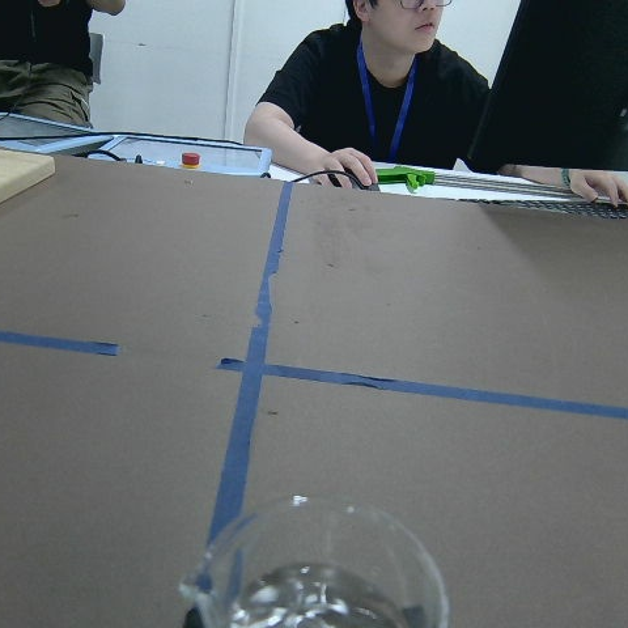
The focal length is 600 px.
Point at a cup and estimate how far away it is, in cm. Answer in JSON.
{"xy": [302, 561], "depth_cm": 20.0}
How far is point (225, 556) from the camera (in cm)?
20.2
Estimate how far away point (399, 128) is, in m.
1.392
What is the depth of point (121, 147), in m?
1.075
